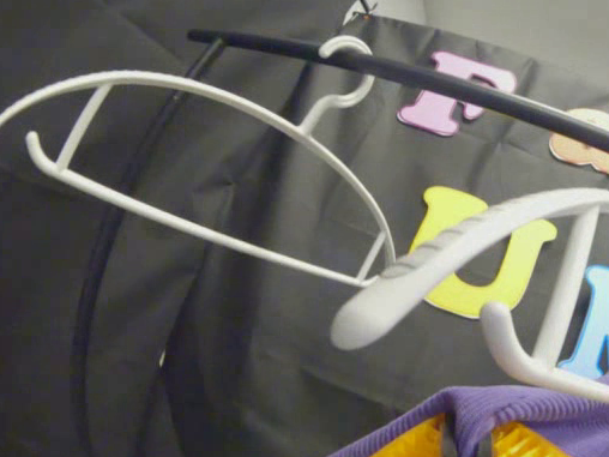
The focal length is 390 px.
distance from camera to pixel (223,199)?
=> ~98.1 cm
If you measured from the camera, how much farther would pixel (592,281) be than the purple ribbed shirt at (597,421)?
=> ~53.3 cm
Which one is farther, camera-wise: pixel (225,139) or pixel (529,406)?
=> pixel (225,139)
